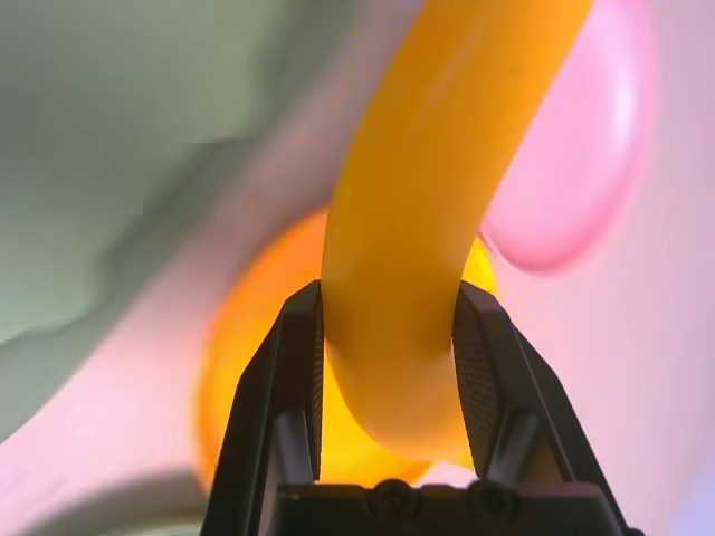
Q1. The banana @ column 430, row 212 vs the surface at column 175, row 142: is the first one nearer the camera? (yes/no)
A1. yes

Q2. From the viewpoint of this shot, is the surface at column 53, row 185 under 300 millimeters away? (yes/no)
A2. yes

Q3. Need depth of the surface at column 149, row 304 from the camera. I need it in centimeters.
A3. 18 centimeters

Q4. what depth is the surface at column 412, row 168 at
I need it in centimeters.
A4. 10 centimeters

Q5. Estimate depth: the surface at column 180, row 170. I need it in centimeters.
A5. 17 centimeters

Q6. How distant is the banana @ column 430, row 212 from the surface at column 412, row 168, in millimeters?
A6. 11 millimeters

